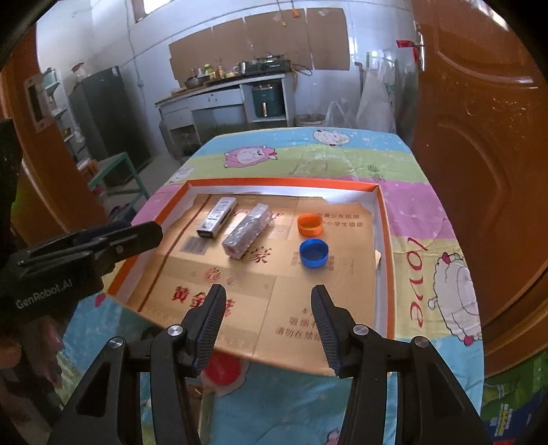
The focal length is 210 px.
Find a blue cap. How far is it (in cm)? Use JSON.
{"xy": [313, 253], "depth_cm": 21.5}
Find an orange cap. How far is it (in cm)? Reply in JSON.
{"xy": [310, 224], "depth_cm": 25.2}
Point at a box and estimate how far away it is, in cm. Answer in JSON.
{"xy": [217, 212], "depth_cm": 28.5}
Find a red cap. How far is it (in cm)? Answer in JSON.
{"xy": [223, 371], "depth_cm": 14.8}
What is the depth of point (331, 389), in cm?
13.3
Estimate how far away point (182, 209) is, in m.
0.325
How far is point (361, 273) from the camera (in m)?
0.200
